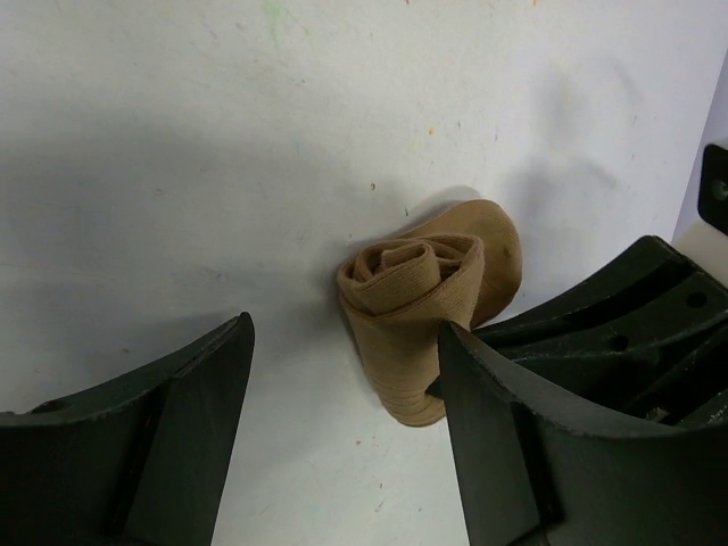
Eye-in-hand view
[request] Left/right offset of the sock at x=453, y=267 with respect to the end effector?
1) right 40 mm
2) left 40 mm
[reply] 1
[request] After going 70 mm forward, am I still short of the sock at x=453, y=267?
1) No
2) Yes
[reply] 1
